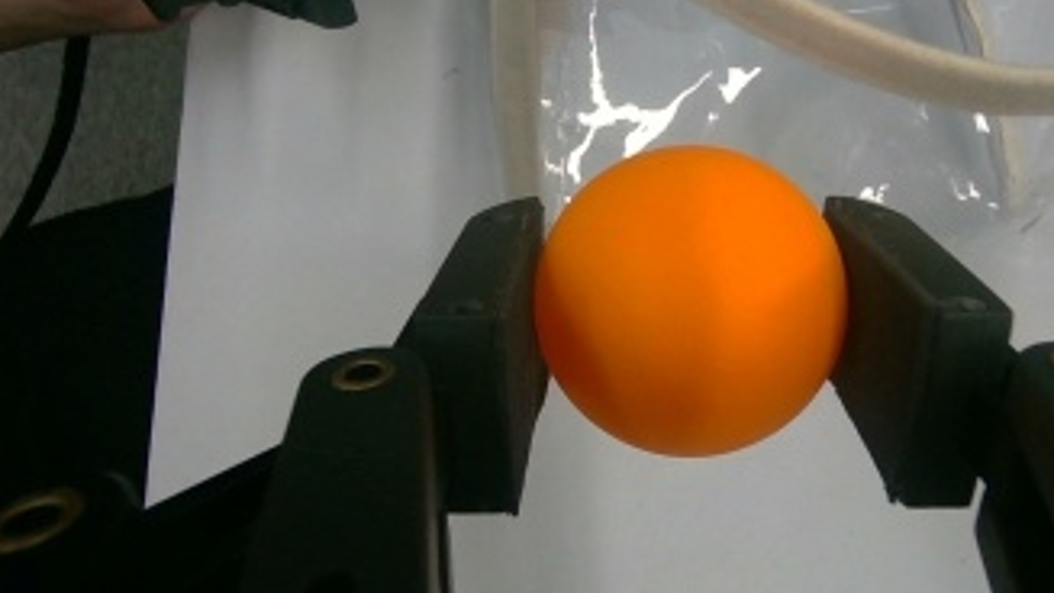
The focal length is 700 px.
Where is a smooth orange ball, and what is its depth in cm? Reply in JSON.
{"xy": [688, 278], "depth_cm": 8.7}
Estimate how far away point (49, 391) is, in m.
0.399
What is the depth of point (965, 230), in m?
0.323
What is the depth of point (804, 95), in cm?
34.3
